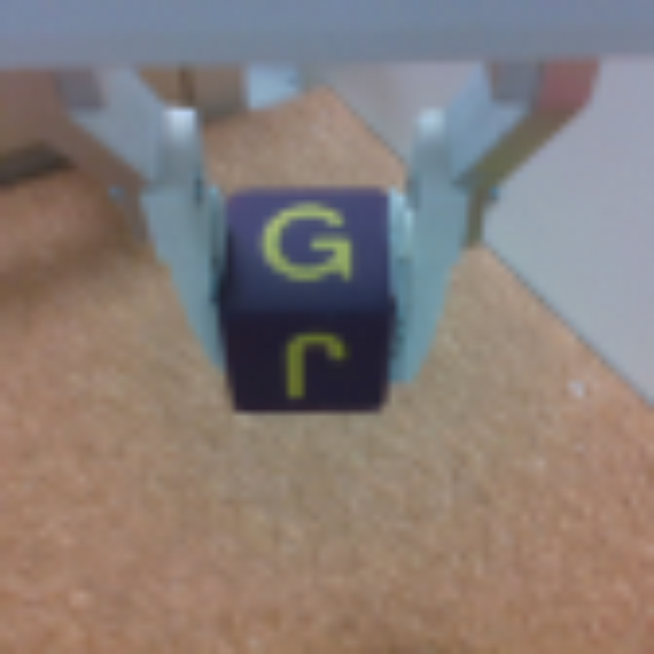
- depth to point (112, 369) (centimeters): 37.7
- deeper object, point (603, 369) vs point (618, 548): point (603, 369)
- proximity winner point (447, 439) vs point (35, 198): point (447, 439)
- point (144, 330) depth estimate (centimeters): 39.2
- point (151, 486) observed depth (centimeters): 34.0
